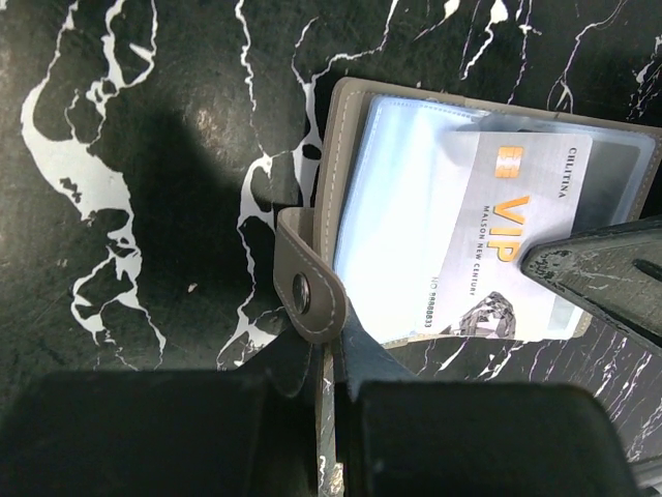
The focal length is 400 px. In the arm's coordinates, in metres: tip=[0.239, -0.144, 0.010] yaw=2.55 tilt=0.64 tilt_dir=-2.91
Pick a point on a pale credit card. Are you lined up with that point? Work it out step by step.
Pale credit card: pixel (520, 199)
Spot straight below the gripper: (322, 299)
Error right in the image ≈ 0.071 m
Error up in the image ≈ 0.037 m
Image right, in the arm's axes = (cos(yaw), sin(yaw)) = (cos(2.55), sin(2.55)) = (-0.830, 0.558)
Image up, in the arm's axes = (-sin(yaw), cos(yaw)) = (-0.558, -0.830)
Move = error right × image right + error up × image up = 0.071 × (-0.830, 0.558) + 0.037 × (-0.558, -0.830) = (-0.080, 0.009) m
Target = tip + move = (0.239, -0.144) + (-0.080, 0.009) = (0.159, -0.135) m
Length of the move = √((-0.080)² + 0.009²) = 0.081 m
Lined up (within 0.02 m)? 0.081 ≥ 0.02, so no
